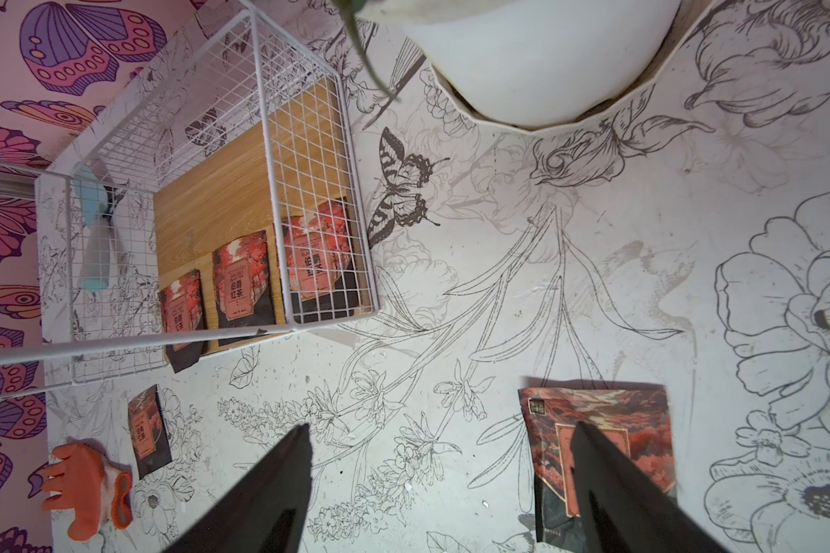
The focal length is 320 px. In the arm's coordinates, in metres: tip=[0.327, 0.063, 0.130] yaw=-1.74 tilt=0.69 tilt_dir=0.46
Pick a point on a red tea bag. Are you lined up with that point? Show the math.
Red tea bag: pixel (610, 412)
Going straight down, the gripper lands at: (525, 363)
Gap right in the image ≈ 0.047 m
Gap up in the image ≈ -0.020 m
Image right, in the arm's axes = (cos(yaw), sin(yaw)) = (cos(-1.74), sin(-1.74)) = (-0.168, -0.986)
Image up, in the arm's axes = (-sin(yaw), cos(yaw)) = (0.986, -0.168)
Move = gap right · image right + gap up · image up = 0.047 · (-0.168, -0.986) + (-0.020) · (0.986, -0.168) = (-0.028, -0.043) m
New position = tip + move = (0.327, 0.063) + (-0.028, -0.043) = (0.299, 0.020) m
Length of the move = √((-0.028)² + (-0.043)²) = 0.051 m
Lined up (within 0.02 m)? 0.051 ≥ 0.02, so no
